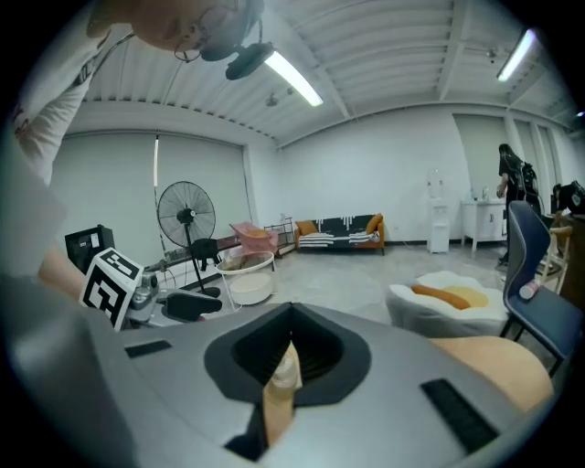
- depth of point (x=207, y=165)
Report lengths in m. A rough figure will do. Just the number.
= 2.2
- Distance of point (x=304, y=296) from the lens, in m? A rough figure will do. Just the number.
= 1.4
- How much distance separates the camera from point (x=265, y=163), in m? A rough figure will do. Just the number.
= 3.0
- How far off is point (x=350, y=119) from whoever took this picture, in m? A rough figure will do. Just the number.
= 2.2
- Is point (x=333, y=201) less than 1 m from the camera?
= no
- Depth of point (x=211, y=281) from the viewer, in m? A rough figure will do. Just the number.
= 2.0
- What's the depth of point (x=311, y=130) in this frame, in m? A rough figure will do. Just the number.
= 2.7
